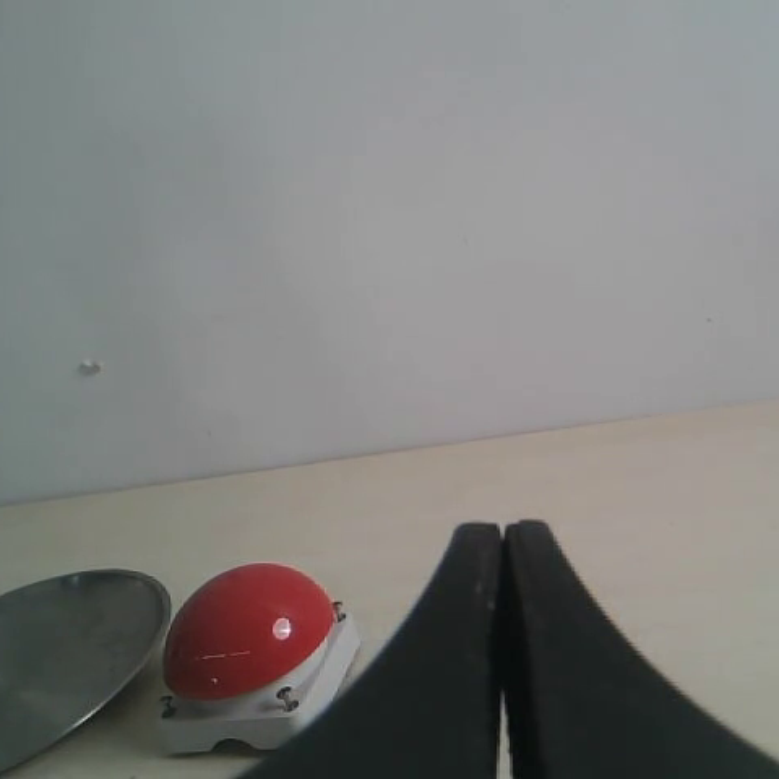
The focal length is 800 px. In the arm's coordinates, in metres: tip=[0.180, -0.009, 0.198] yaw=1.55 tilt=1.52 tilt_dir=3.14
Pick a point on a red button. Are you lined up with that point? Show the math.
Red button: at (253, 624)
Spot straight below the gripper: below the picture
Offset right in the picture ≈ -0.156 m
Offset up in the picture ≈ 0.225 m
Picture right, in the arm's axes = (cos(yaw), sin(yaw)) = (cos(1.55), sin(1.55)) = (0.021, 1.000)
Picture up, in the arm's axes = (-sin(yaw), cos(yaw)) = (-1.000, 0.021)
Move = offset right × picture right + offset up × picture up = -0.156 × (0.021, 1.000) + 0.225 × (-1.000, 0.021) = (-0.228, -0.151) m
New position = tip + move = (0.180, -0.009) + (-0.228, -0.151) = (-0.048, -0.160) m
Length of the move = √((-0.228)² + (-0.151)²) = 0.273 m
Lined up (within 0.02 m)? 0.273 ≥ 0.02, so no
